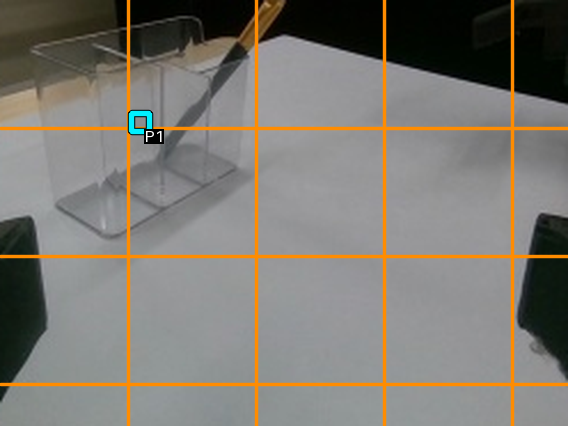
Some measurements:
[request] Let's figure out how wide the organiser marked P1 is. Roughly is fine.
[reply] approx. 132 mm
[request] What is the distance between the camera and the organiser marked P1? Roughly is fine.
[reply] approx. 272 mm
